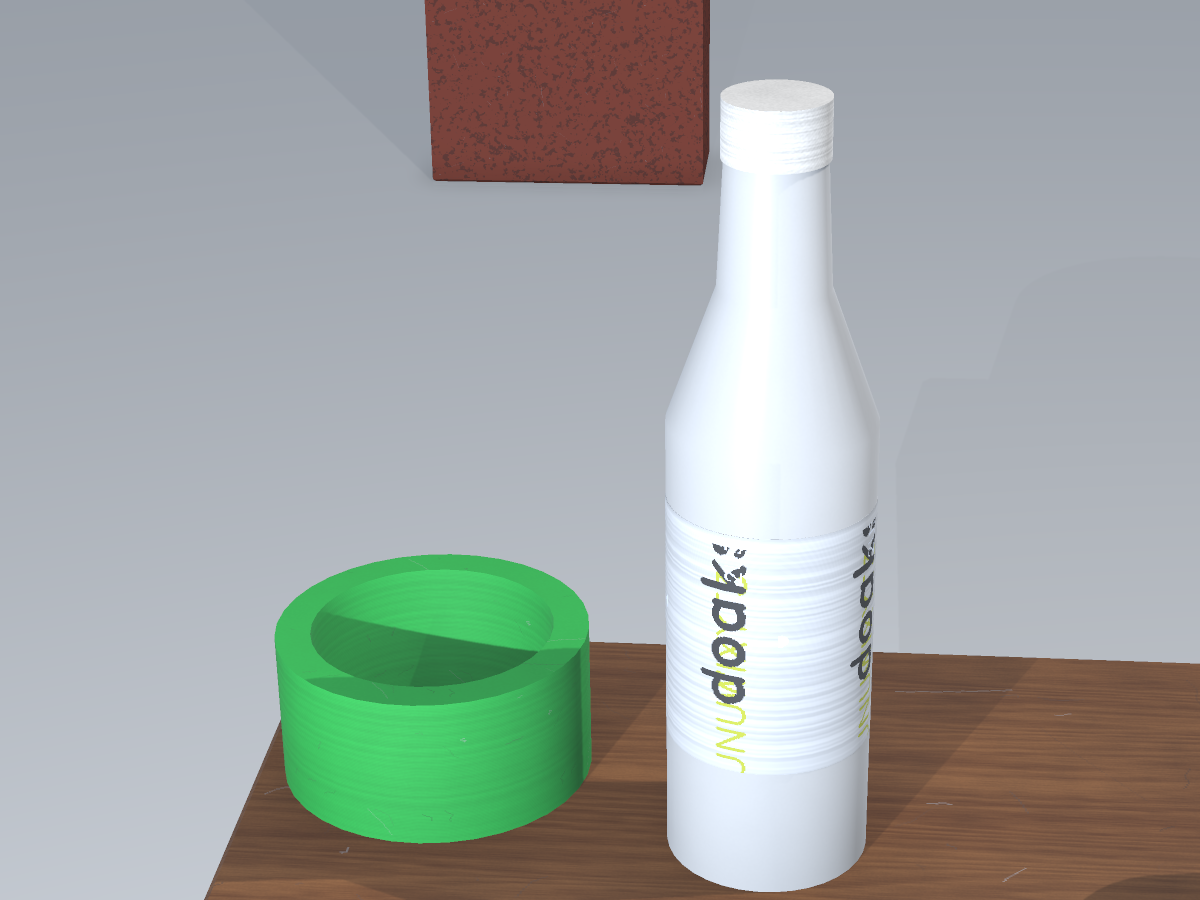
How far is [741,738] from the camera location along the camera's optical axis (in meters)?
0.694

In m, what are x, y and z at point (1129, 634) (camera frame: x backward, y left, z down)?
(-2.268, -0.490, 0.171)

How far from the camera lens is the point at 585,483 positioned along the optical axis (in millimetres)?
2583

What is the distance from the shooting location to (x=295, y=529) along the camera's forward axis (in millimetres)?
2495

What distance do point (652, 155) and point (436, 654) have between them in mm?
2693

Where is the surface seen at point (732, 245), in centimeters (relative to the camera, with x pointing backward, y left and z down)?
(-65.3, -3.5, -5.5)

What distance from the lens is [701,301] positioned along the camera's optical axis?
306.1 centimetres

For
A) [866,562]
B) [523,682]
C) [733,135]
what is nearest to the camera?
[733,135]

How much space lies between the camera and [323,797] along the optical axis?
2.456 feet

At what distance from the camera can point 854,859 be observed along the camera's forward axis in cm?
72.6

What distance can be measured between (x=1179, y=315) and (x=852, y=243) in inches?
18.27

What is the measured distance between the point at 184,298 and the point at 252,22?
4.478 feet

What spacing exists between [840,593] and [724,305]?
0.088m

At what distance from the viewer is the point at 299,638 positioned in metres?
0.759

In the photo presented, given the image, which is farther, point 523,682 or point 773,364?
point 523,682

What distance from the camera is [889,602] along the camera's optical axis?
7.652 ft

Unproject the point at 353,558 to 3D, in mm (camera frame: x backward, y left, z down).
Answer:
(-2434, 245, 108)

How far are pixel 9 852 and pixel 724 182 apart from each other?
1467 millimetres

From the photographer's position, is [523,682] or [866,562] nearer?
[866,562]

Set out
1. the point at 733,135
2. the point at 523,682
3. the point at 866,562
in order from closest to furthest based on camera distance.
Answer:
the point at 733,135, the point at 866,562, the point at 523,682

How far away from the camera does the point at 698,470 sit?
0.668 meters

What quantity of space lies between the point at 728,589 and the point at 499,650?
0.149 m
